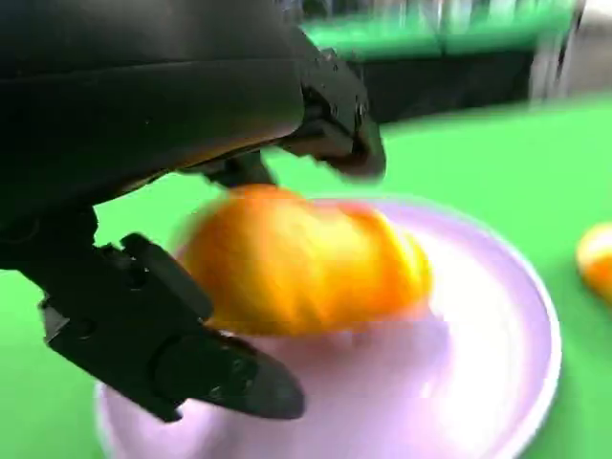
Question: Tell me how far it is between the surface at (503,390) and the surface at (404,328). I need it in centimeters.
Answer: 5.4cm.

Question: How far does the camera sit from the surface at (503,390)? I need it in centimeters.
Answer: 15.5cm.

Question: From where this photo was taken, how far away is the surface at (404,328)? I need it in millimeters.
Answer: 196mm.

